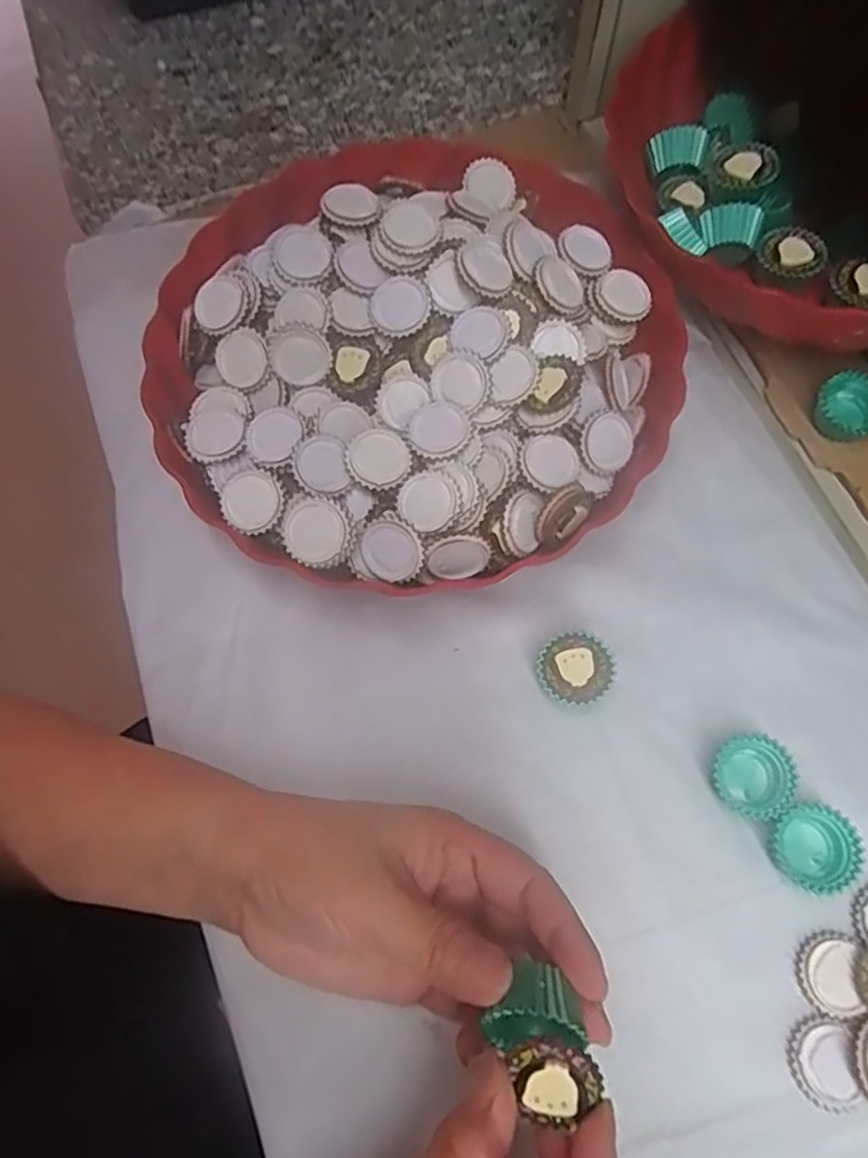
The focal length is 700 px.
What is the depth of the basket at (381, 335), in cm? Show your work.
Edges: (142, 348), (688, 348)
Physical size ≈ 26.1 cm
Size in the image = 688 − 142 = 546 px
Distance = focal length × physical size ÷ size in the image = 700 × 26.1 ÷ 546 = 33.5 cm
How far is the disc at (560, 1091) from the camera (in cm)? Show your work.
Edges: (512, 1086), (603, 1086)
Physical size ≈ 2.7 cm
Size in the image = 603 − 512 = 91 px
Distance = focal length × physical size ÷ size in the image = 700 × 2.7 ÷ 91 = 20.8 cm
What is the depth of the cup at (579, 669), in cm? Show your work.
Edges: (535, 669), (614, 669)
Physical size ≈ 3.4 cm
Size in the image = 614 − 535 = 79 px
Distance = focal length × physical size ÷ size in the image = 700 × 3.4 ÷ 79 = 30.1 cm
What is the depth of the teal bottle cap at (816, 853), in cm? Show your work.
Edges: (767, 848), (864, 848)
Physical size ≈ 3.8 cm
Size in the image = 864 − 767 = 97 px
Distance = focal length × physical size ÷ size in the image = 700 × 3.8 ÷ 97 = 27.4 cm
